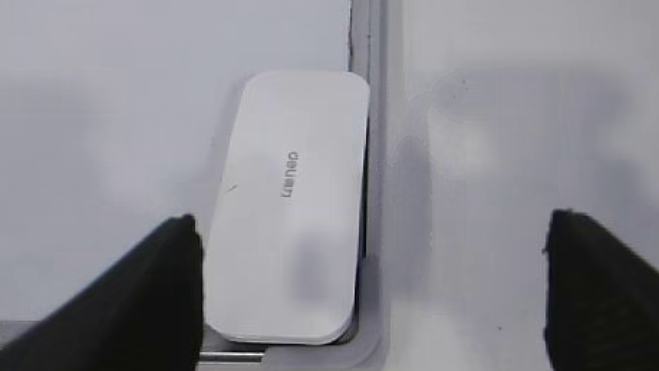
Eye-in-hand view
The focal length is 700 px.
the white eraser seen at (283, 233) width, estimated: 0.060 m
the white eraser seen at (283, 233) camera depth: 0.281 m
